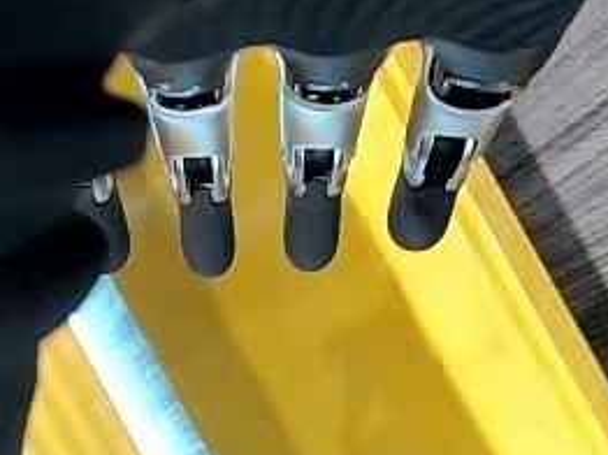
- Report the depth value at pixel (300, 326). In meters, please.
= 0.580
- Give the depth of pixel (240, 439) relative to the camera. In meters, please.
= 0.675
- What's the extra depth of pixel (539, 119) beyond pixel (205, 251) in meters?
= 0.427
- What depth would a depth sensor at the camera report for pixel (337, 349) in meters?
= 0.559
- please estimate depth for pixel (514, 112)
In meters, please.
= 0.625
- I need to know: is pixel (339, 349) over 0.25 m from the camera?
= Yep.
- Roughly how far is pixel (339, 349) from pixel (205, 251) in the actual scene in meters?
= 0.385
- Let me check the distance from pixel (514, 112) to pixel (240, 439). In meters, please.
= 0.372
